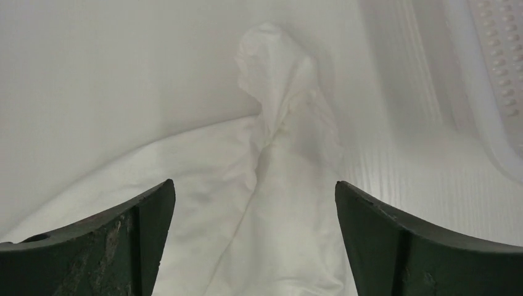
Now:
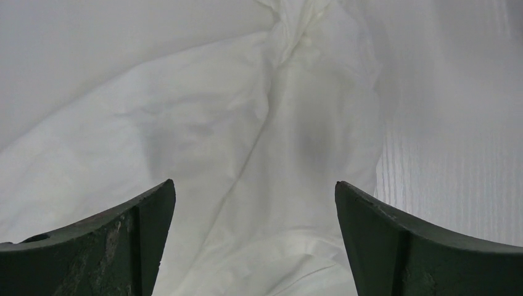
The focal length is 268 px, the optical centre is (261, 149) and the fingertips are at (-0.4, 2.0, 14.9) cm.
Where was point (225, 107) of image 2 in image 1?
[221, 178]
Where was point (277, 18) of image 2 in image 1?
[261, 109]
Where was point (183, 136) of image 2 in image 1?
[187, 203]
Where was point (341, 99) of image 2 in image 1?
[315, 173]
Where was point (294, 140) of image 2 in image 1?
[278, 206]
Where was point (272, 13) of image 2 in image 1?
[258, 104]
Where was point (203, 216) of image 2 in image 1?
[204, 271]
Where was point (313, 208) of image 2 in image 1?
[297, 261]
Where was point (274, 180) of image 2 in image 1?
[264, 238]
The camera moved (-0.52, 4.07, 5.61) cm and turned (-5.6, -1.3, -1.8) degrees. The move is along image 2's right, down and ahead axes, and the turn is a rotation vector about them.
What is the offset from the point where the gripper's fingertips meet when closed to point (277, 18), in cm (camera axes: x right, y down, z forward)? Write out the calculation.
Match in image 1: (261, 109)
Lens distortion: small
With the camera's turn undone = (261, 109) rotated by (5.6, 1.3, 1.8) degrees = (269, 82)
Parallax in y = 82 - 18 = 64 px
Pixels from centre = 82 - 149 = -67 px
Depth = (focal length * move down - pixels from centre * move ahead) / parallax = (268 * 4.07 - (-67) * 5.61) / 64 = (1090.76 - (-375.87)) / 64 = 1466.63 / 64 = 22.9 cm
Right of the camera ~ 1.3 cm
Down from the camera ~ -11.4 cm
From the fingertips = (right, down, depth) - fingertips = (1.3, -11.4, 22.9) - (-0.4, 2.0, 14.9) = (1.7, -13.4, 8.0) cm
If I closed now, would that point be between the fingertips? no
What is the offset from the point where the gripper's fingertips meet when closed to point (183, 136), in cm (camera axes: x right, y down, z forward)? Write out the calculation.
Match in image 1: (187, 203)
Lens distortion: small
With the camera's turn undone = (187, 203) rotated by (5.6, 1.3, 1.8) degrees = (193, 174)
Parallax in y = 174 - 136 = 38 px
Pixels from centre = 174 - 149 = 25 px
Depth = (focal length * move down - pixels from centre * move ahead) / parallax = (268 * 4.07 - 25 * 5.61) / 38 = (1090.76 - 140.25) / 38 = 950.51 / 38 = 25.0 cm
Right of the camera = (x - centre x) * depth / focal length = (183 - 261) * 25.0 / 268 = -7.3 cm
Down from the camera = (y - centre y) * depth / focal length = (136 - 149) * 25.0 / 268 = -1.2 cm
From the fingertips = (right, down, depth) - fingertips = (-7.3, -1.2, 25.0) - (-0.4, 2.0, 14.9) = (-6.9, -3.2, 10.1) cm
If I closed now, would that point be between the fingertips? no
